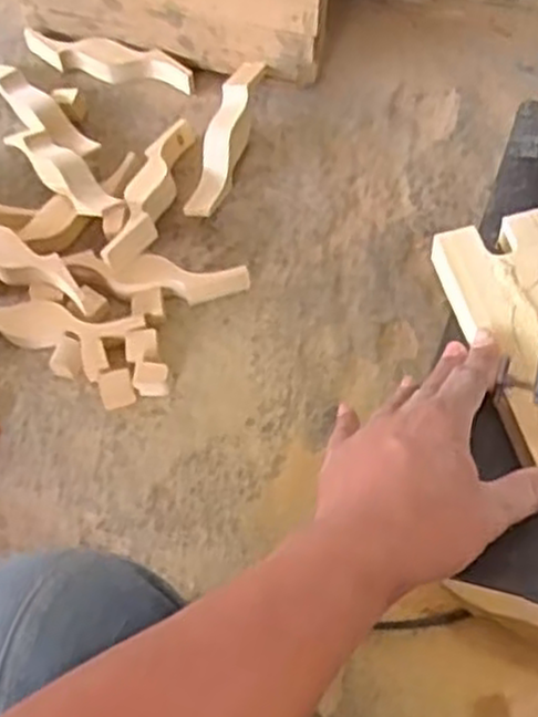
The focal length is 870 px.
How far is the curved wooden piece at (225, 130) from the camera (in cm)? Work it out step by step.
Edges: (247, 62), (203, 218)
Actual span ~ 15.1 cm
Span in the image = sqrt((247 - 203)**2 + (218 - 62)**2) = 162 px
Distance from the camera = focal length * actual span / span in the image = 870 * 15.1 / 162 = 81.1 cm
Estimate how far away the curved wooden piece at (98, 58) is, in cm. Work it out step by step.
Edges: (26, 44), (193, 81)
Actual span ~ 17.1 cm
Span in the image = sqrt((193 - 26)**2 + (81 - 44)**2) = 171 px
Distance from the camera = focal length * actual span / span in the image = 870 * 17.1 / 171 = 87.0 cm
